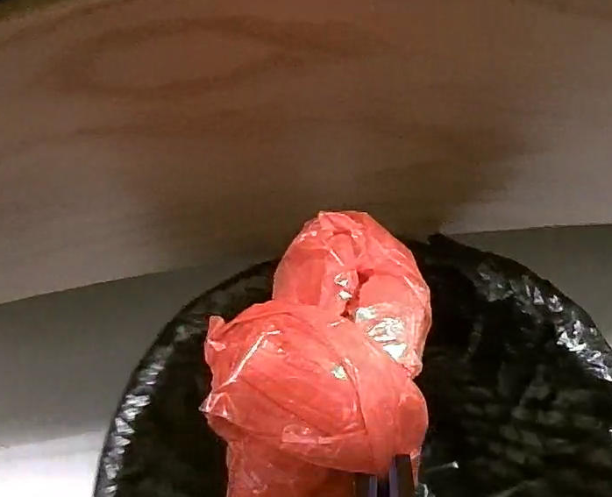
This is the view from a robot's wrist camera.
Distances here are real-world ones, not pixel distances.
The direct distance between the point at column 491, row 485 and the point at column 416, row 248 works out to 205 mm.
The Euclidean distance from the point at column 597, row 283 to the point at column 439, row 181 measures 416 mm.
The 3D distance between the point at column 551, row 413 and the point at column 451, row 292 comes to 100 mm.
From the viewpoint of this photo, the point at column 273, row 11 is 113 mm away.
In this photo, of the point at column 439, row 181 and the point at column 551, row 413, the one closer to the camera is the point at column 439, row 181.
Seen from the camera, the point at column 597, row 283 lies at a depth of 522 mm.
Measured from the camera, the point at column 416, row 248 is 245 mm away.
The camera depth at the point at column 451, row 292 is 251 mm.
